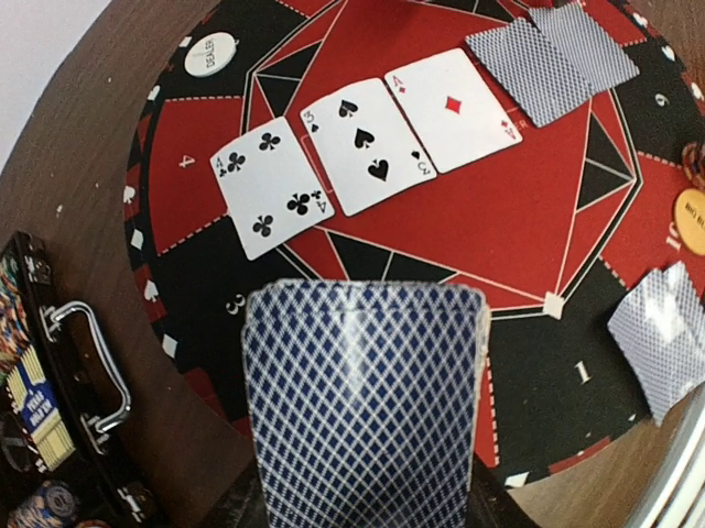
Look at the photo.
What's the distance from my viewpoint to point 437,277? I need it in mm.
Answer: The camera is 209 mm from point 437,277.
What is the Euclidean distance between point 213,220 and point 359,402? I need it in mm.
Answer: They're about 201 mm apart.
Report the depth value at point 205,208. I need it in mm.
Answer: Looks like 235 mm.
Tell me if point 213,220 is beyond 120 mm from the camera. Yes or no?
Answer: Yes.
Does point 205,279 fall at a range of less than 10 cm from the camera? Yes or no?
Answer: No.
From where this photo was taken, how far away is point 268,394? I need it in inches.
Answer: Around 2.7 in.
